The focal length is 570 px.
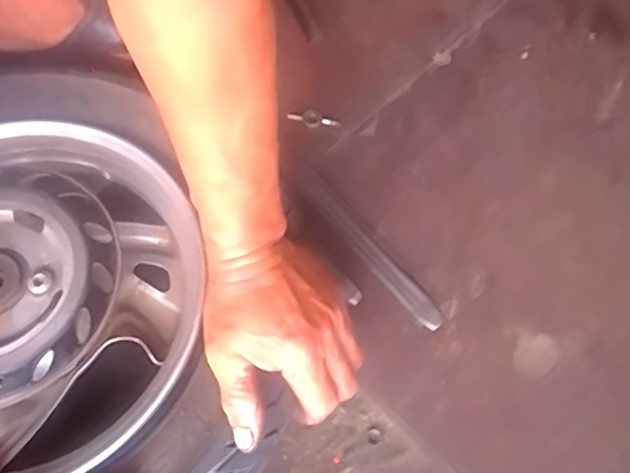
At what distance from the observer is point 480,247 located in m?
0.479

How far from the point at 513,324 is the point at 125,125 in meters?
0.348

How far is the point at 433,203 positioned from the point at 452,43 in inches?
7.98

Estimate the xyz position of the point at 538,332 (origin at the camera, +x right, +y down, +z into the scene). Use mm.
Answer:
(177, 77, 448)

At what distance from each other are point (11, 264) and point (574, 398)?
409mm

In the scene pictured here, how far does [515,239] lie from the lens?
1.589 feet

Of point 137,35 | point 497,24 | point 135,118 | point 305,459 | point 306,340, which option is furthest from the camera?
point 497,24

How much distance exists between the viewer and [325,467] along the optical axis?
15.91 inches

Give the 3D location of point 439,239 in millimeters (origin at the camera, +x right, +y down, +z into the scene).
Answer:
(105, 3, 479)

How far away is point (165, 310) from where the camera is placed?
0.431 m

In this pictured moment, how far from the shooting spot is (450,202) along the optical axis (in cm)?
49.5

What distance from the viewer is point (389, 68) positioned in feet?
1.928

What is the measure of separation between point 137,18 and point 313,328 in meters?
0.191

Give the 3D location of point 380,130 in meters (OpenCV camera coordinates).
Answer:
(0.062, -0.100, 0.540)

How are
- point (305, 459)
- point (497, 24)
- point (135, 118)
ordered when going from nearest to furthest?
point (305, 459)
point (135, 118)
point (497, 24)

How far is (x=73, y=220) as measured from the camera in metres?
0.391

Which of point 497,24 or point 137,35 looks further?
point 497,24

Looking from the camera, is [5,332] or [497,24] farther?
[497,24]

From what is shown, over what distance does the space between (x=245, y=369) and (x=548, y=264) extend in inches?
11.05

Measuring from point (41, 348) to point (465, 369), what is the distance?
29.7 centimetres

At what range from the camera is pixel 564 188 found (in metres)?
0.507

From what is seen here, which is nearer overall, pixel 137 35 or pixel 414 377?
pixel 137 35

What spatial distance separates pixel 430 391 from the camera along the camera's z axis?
1.406 ft
